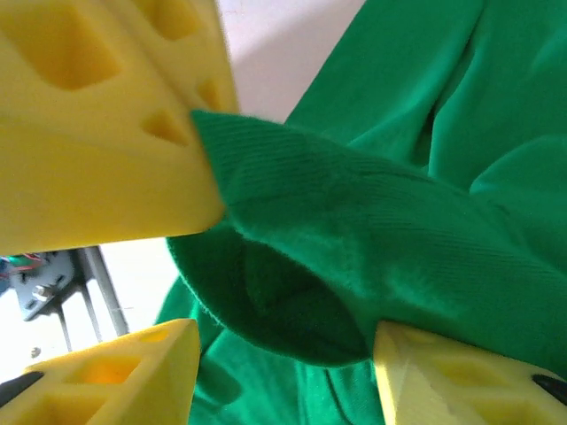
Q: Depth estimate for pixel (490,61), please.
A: Approximately 0.221 metres.
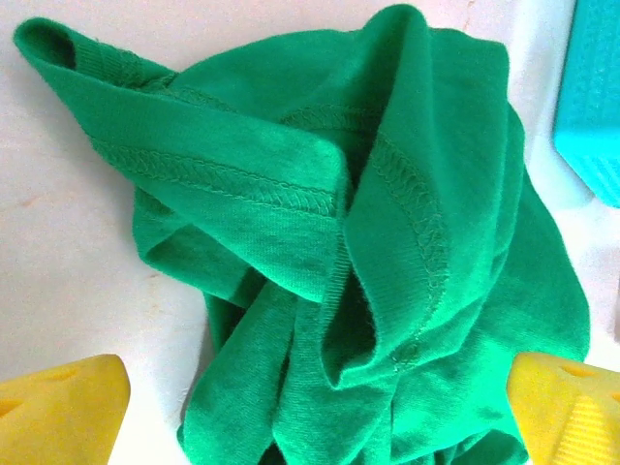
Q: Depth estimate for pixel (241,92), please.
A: Approximately 0.115 metres.
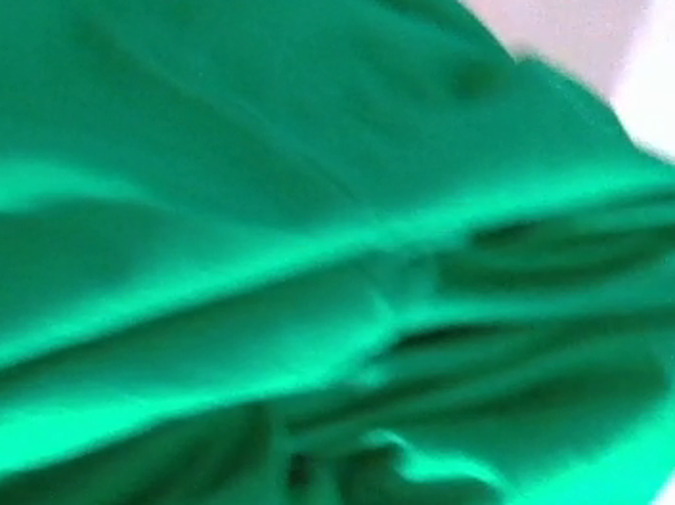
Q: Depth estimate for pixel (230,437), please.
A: Approximately 0.164 metres.
